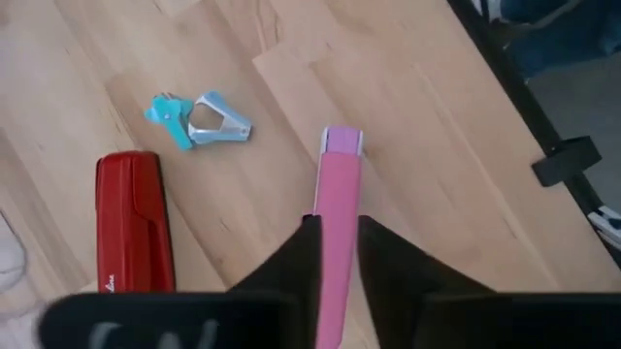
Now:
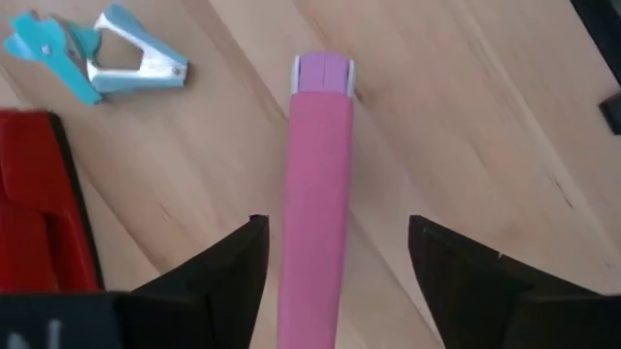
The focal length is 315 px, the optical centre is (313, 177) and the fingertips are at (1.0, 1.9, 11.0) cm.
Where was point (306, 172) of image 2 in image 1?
[330, 202]
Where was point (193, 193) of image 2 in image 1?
[245, 212]
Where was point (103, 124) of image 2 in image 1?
[187, 163]
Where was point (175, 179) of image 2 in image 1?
[233, 203]
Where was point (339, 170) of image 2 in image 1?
[351, 202]
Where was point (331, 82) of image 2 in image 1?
[347, 146]
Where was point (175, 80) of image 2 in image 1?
[241, 137]
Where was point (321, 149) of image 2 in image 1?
[341, 189]
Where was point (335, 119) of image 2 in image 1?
[350, 170]
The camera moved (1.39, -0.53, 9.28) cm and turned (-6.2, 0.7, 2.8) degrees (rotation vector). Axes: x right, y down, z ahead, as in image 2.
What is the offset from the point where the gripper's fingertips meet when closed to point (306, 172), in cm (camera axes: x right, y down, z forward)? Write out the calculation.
Match in image 1: (330, 202)
Lens distortion: small
With the camera's turn undone = (330, 202) rotated by (6.2, -0.7, -2.8) degrees = (326, 167)
Shift in x = 326 − 306 = 20 px
Pixels from centre = 326 − 313 = 13 px
Depth = (focal length × move right − pixels from centre × move ahead) / shift = (315 × 1.39 − 13 × 9.28) / 20 = (437.85 − 120.64) / 20 = 317.21 / 20 = 15.9 cm
Right of the camera = (x − centre x) × depth / focal length = (306 − 313) × 15.9 / 315 = -0.4 cm
Down from the camera = (y − centre y) × depth / focal length = (172 − 177) × 15.9 / 315 = -0.3 cm
Offset = (right, down, depth) − fingertips = (-0.4, -0.3, 15.9) − (1.0, 1.9, 11.0) = (-1.4, -2.2, 4.9) cm
Between the fingers? no
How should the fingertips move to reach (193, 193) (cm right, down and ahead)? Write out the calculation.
Match in image 1: (245, 212)
Lens distortion: small
With the camera's turn undone = (245, 212) rotated by (6.2, -0.7, -2.8) degrees = (242, 181)
Shift in x = 242 − 193 = 49 px
Pixels from centre = 242 − 313 = -71 px
Depth = (focal length × move right − pixels from centre × move ahead) / shift = (315 × 1.39 − (-71) × 9.28) / 49 = (437.85 − (-658.88)) / 49 = 1096.73 / 49 = 22.4 cm
Right of the camera = (x − centre x) × depth / focal length = (193 − 313) × 22.4 / 315 = -8.5 cm
Down from the camera = (y − centre y) × depth / focal length = (193 − 177) × 22.4 / 315 = 1.1 cm
Offset = (right, down, depth) − fingertips = (-8.5, 1.1, 22.4) − (1.0, 1.9, 11.0) = (-9.5, -0.8, 11.4) cm
Between the fingers? no
